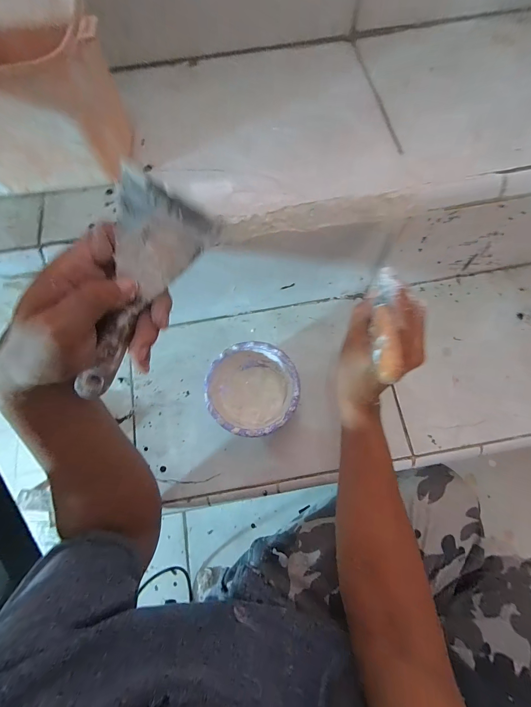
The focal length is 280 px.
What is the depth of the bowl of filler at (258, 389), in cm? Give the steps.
Edge pixels: (252, 341), (252, 437)
Real size: about 14.1 cm
Size in the image = 437 - 341 = 96 px
Distance = focal length * real size / size in the image = 280 * 14.1 / 96 = 41.1 cm
